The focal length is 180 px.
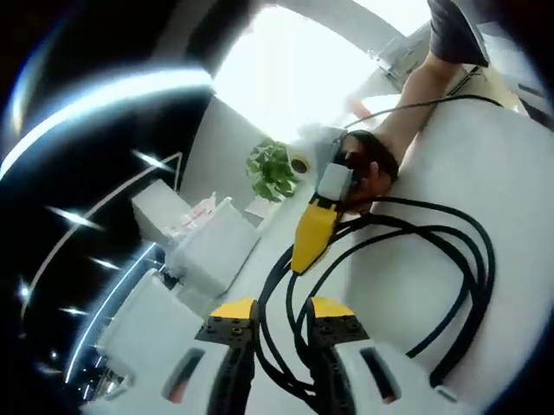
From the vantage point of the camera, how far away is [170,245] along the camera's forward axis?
0.62 metres

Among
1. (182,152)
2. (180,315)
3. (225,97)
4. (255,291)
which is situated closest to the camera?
(255,291)

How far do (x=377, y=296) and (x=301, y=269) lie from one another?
0.214 ft

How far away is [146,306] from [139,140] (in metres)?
2.56

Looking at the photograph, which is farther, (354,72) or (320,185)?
(354,72)

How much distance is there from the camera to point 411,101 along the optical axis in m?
0.19

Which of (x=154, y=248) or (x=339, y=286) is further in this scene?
(x=154, y=248)

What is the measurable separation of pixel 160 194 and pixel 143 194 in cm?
32.7

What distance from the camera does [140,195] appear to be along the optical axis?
7.703ft

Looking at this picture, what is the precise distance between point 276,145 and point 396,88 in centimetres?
202.9

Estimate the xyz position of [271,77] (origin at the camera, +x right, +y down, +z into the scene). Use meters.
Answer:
(-0.168, -1.821, 1.999)

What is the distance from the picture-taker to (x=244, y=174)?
3.00 m

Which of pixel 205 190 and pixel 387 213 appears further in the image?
pixel 205 190

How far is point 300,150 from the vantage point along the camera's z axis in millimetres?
209

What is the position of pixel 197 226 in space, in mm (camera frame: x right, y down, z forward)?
(-332, 62, 650)

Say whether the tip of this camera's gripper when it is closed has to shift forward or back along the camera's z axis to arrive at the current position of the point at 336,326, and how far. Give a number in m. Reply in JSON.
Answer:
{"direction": "back", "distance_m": 0.054}

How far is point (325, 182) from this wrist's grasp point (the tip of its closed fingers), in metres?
0.09

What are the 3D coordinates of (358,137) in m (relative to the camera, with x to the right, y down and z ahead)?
(0.090, -0.089, 0.193)

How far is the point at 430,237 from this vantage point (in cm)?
10.4

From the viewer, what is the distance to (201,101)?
8.067 ft

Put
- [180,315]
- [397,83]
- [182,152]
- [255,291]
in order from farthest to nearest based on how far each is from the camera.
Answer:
[182,152] → [397,83] → [180,315] → [255,291]

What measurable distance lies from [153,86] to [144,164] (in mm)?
1486

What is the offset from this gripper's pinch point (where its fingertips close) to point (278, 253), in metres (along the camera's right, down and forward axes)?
(-0.010, 0.052, 0.305)

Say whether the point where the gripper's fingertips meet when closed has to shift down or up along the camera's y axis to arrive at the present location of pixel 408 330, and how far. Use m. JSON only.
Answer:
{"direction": "down", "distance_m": 0.022}

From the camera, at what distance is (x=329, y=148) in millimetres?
192

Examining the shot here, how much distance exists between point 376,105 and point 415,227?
783 millimetres

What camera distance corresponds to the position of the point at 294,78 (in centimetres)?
193.5
